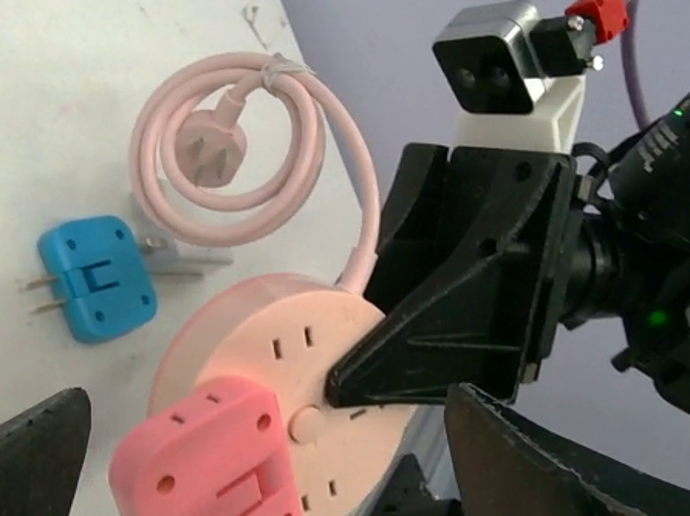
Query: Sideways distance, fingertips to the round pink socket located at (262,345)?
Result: Left: 0.5 cm.
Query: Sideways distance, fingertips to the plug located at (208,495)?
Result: Left: 1.9 cm.
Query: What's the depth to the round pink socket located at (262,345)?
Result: 19.8 cm.
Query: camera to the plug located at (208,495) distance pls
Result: 17.6 cm.
